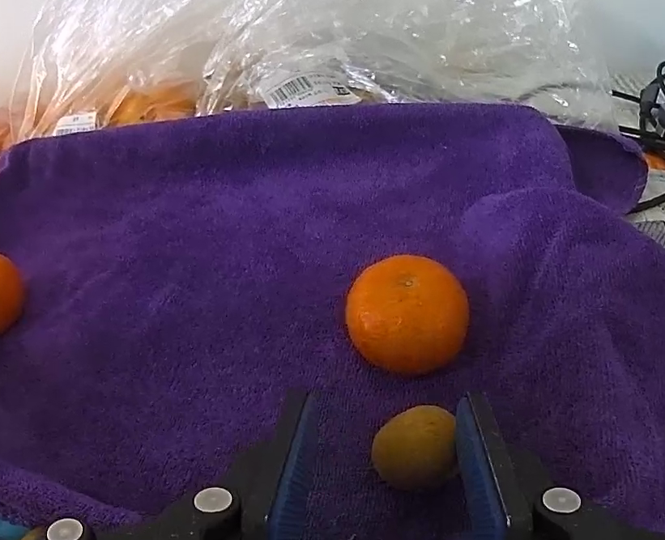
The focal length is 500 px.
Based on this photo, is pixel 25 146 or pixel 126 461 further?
pixel 25 146

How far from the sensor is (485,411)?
0.102 m

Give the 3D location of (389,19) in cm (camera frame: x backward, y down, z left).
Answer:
(-28.7, -15.9, -3.3)

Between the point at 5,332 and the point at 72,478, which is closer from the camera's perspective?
the point at 72,478

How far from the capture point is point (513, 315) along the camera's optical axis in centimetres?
15.7

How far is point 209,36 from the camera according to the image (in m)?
0.325

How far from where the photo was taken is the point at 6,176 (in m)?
0.274

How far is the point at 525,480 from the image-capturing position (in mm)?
80

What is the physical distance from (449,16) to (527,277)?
0.680 ft

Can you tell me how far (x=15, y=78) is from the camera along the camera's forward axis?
39.4cm

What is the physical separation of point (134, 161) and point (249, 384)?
170 millimetres

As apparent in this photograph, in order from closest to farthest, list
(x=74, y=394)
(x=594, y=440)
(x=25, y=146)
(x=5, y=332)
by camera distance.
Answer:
(x=594, y=440)
(x=74, y=394)
(x=5, y=332)
(x=25, y=146)

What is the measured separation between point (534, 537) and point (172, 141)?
0.257 metres

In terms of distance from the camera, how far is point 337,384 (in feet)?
0.526

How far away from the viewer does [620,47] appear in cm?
33.5

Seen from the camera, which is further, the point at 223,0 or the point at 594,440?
the point at 223,0

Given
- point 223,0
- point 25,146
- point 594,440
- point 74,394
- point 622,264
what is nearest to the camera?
point 594,440

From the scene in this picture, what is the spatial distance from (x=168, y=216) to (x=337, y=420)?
0.152 metres

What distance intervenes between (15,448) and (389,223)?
7.24 inches

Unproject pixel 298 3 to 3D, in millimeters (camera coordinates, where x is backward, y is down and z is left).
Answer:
(-293, -173, 26)

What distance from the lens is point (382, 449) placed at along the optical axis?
126 millimetres

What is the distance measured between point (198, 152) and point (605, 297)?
21.5 cm

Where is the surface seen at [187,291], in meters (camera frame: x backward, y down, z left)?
(-0.207, 0.009, 0.062)
